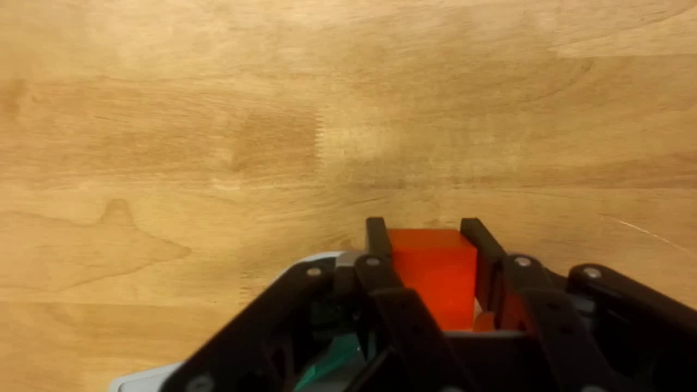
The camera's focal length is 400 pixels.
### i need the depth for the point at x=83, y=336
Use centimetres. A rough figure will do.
27 centimetres.

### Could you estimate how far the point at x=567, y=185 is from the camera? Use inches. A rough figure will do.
Depth: 9 inches.

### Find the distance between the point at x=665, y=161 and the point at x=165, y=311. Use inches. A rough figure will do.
roughly 13 inches

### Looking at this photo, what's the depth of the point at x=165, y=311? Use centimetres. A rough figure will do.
That's 26 centimetres.

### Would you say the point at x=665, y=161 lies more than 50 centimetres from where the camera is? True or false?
false

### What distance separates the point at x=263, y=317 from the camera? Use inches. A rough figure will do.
4 inches.

